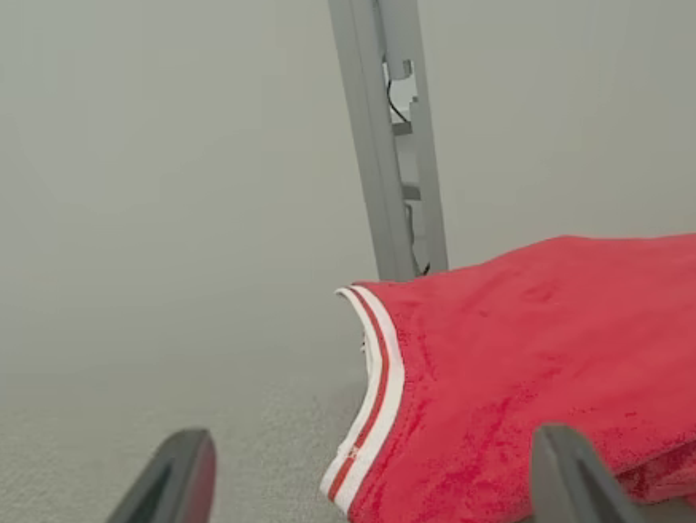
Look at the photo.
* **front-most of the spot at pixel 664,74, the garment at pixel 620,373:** the garment at pixel 620,373
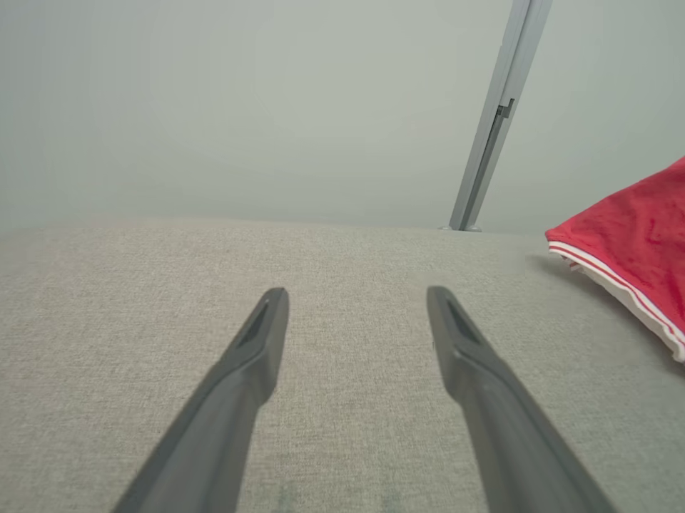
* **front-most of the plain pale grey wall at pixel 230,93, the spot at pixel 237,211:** the plain pale grey wall at pixel 230,93
